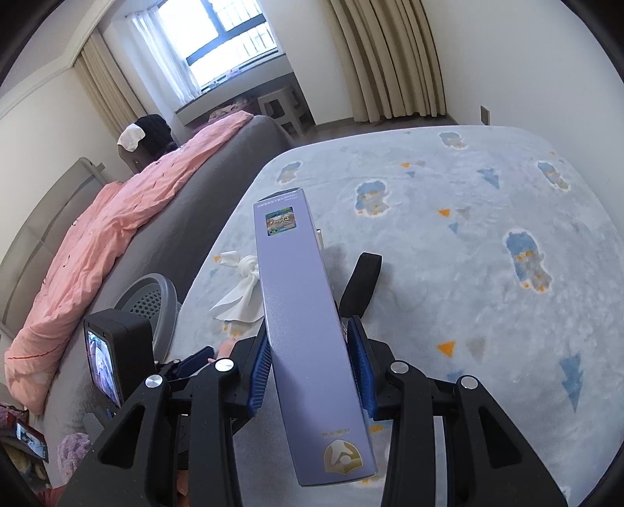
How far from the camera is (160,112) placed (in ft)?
5.753

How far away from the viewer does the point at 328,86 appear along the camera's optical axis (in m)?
1.468

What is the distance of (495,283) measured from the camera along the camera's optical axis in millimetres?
188

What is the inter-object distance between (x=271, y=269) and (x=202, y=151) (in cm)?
81.5

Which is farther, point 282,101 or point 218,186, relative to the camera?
point 282,101

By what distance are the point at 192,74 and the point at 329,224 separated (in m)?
2.985

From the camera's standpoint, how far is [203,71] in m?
1.917

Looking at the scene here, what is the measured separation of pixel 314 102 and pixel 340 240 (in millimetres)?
1808

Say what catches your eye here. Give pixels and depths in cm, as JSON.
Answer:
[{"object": "long lilac box", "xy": [308, 312], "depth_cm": 10.3}]

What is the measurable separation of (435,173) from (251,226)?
1.020ft

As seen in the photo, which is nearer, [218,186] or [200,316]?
[200,316]

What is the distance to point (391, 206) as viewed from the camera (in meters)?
0.307

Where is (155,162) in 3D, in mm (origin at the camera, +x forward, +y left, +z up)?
(1132, 951, 597)

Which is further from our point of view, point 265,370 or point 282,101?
point 282,101

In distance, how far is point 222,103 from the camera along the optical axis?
1.873 metres

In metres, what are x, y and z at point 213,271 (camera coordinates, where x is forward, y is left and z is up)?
(0.350, 0.153, -0.016)

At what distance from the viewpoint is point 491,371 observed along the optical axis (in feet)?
0.470

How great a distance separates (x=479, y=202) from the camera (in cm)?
25.5
